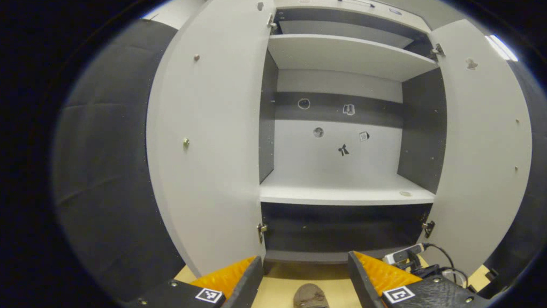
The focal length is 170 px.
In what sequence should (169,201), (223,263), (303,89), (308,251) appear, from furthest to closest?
1. (303,89)
2. (308,251)
3. (223,263)
4. (169,201)

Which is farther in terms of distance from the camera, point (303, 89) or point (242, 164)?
point (303, 89)

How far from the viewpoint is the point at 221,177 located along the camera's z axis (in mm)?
218

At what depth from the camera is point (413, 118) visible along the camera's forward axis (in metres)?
0.44

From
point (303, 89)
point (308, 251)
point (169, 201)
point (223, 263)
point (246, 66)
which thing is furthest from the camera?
point (303, 89)

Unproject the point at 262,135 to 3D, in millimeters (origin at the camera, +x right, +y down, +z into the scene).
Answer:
(-31, -57, 464)

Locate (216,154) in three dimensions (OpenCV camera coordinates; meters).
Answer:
(-0.072, -0.001, 0.206)

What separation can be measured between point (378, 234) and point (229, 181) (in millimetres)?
489

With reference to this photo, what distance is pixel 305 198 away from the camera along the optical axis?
354 mm

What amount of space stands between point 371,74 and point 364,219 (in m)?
0.63

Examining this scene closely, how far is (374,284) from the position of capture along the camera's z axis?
0.06 metres

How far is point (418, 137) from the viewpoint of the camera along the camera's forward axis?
415 millimetres

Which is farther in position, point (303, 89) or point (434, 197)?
point (303, 89)

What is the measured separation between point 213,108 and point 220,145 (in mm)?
55

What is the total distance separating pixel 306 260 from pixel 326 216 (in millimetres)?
247

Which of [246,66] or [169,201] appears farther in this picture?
[246,66]

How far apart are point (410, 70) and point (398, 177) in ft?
1.48

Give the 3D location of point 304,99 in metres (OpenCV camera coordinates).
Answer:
(0.105, -0.227, 0.591)

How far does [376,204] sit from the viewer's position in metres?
0.32

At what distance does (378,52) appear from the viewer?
0.35 metres

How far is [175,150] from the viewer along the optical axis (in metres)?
0.14

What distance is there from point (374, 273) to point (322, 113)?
1.909ft

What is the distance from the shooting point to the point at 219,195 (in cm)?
21.0
